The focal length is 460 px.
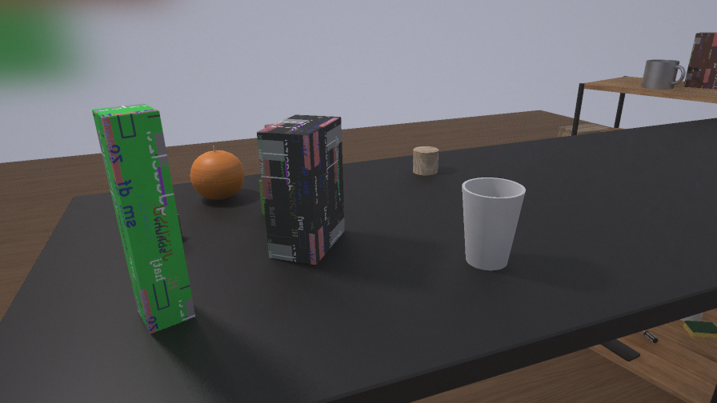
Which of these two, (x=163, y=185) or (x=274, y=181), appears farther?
(x=274, y=181)

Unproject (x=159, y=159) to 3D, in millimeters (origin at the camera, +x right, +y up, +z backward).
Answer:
(-168, 35, -391)

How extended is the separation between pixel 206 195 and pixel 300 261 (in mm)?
254

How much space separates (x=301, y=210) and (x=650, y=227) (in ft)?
1.55

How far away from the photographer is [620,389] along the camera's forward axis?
160.6cm

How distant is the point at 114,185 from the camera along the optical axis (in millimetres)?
391

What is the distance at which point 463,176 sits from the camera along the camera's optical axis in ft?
2.75

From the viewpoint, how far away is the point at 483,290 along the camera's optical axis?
490mm

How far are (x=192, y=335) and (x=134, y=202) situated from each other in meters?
0.13

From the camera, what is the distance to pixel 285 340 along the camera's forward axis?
42.0 centimetres

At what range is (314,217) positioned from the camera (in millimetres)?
526

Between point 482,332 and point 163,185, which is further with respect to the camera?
point 482,332

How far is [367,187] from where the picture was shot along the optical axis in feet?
2.60

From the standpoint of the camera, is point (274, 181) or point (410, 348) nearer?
point (410, 348)

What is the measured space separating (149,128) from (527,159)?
2.467 ft

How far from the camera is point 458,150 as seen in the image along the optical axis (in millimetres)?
1000

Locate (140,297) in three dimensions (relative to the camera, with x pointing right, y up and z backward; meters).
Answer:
(-0.200, -0.088, -0.425)
